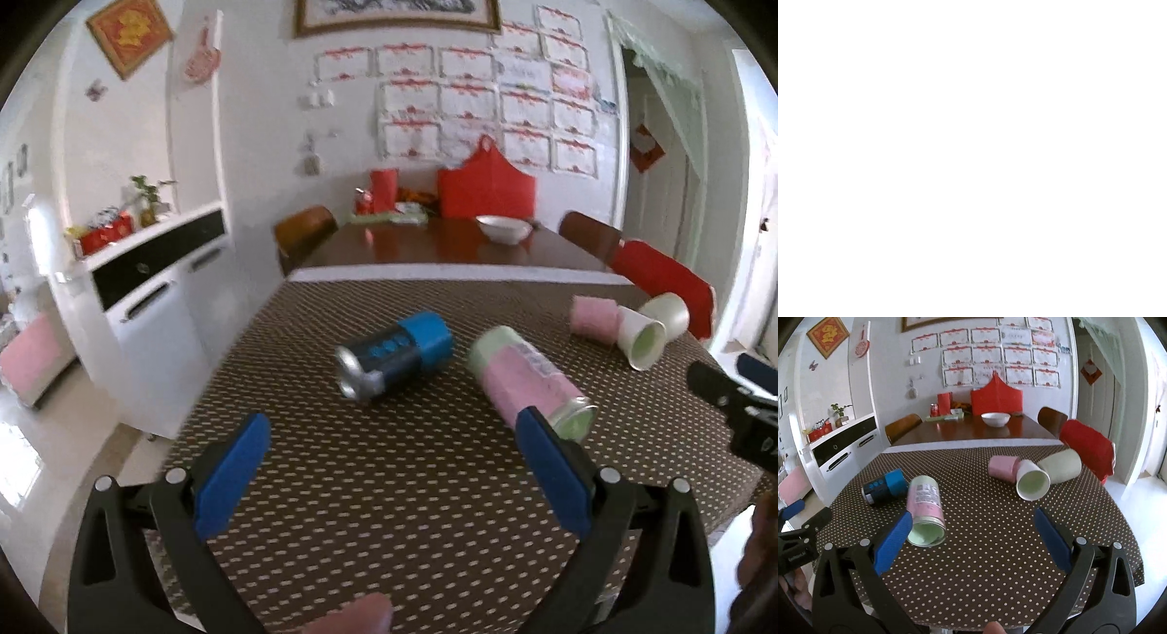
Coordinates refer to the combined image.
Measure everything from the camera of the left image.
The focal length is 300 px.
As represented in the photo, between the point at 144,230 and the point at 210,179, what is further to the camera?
the point at 210,179

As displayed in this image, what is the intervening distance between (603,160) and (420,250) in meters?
1.302

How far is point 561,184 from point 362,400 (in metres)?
1.510

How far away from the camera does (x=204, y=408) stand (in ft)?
0.951

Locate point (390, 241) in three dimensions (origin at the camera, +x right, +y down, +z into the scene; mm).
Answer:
(-4, -242, 839)

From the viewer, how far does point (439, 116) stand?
3.649 feet

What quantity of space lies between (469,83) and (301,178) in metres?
0.930

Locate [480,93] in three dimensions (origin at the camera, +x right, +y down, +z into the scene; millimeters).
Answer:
(416, -1072, 1029)

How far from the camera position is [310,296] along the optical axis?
0.535 m

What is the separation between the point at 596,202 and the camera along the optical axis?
48.51 inches

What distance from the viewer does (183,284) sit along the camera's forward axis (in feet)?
3.525

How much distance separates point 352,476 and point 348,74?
151.6 cm

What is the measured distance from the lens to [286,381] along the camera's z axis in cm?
33.7

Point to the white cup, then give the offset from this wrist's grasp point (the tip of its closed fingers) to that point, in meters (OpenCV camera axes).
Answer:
(639, 337), offset (0.356, -0.020, 0.189)

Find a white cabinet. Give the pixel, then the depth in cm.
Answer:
(147, 291), 84.2 cm

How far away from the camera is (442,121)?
1123 mm

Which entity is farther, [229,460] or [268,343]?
[268,343]

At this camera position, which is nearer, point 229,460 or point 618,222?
point 229,460

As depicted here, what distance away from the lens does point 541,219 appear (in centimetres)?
131.9
